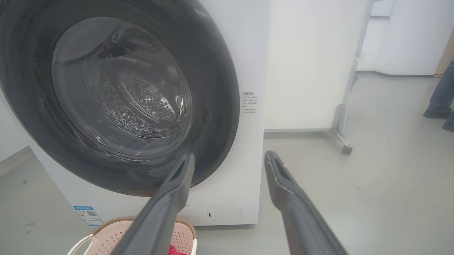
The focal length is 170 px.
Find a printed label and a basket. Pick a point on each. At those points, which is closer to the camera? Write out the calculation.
Printed label: at (249, 97), depth: about 36.1 cm
Basket: at (111, 227), depth: about 48.1 cm
Compare the depths: 36.1 < 48.1
Closer: printed label
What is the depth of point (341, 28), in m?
0.739
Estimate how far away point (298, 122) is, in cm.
100.7
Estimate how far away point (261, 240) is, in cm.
54.3
